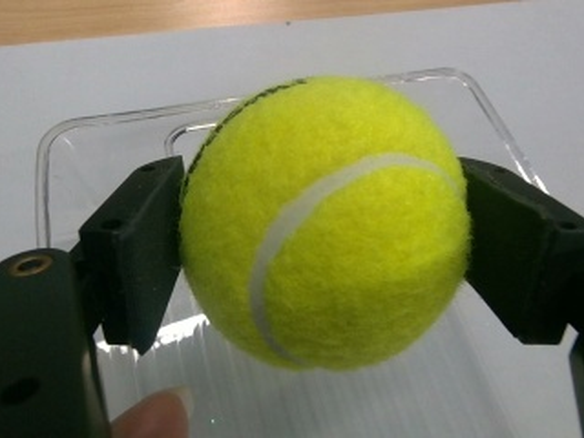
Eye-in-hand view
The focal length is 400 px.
Prompt: I'm curious how wide the yellow-green fuzzy tennis ball is. Use centimetres.
Response: 6.4 cm

Prompt: Let me know the depth of the yellow-green fuzzy tennis ball. Use centimetres.
Response: 7.4 cm

